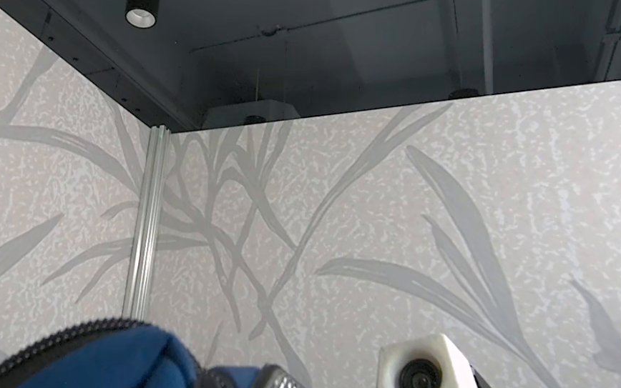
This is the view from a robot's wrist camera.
Camera-to-spot at pixel (100,327) range?
A. 0.44 m
B. 0.09 m
C. 0.20 m
D. 0.96 m
B.
Determine whether the spot at pixel (177,204) or the spot at pixel (5,201) is closer to the camera.
A. the spot at pixel (177,204)
B. the spot at pixel (5,201)
B.
For this image, determine the depth of the spot at pixel (569,141).
A. 3.50 m
B. 0.36 m
C. 1.64 m
D. 0.77 m
D.
What depth does the camera see the spot at pixel (216,178) at?
A. 1.57 m
B. 0.91 m
B.
The spot at pixel (569,141) and the spot at pixel (216,178): distance?
A. 0.54 m
B. 1.05 m
A.
I want to know how far the spot at pixel (5,201) is from the spot at pixel (99,255).
A. 0.22 m
B. 0.13 m
C. 0.37 m
D. 0.07 m
A.
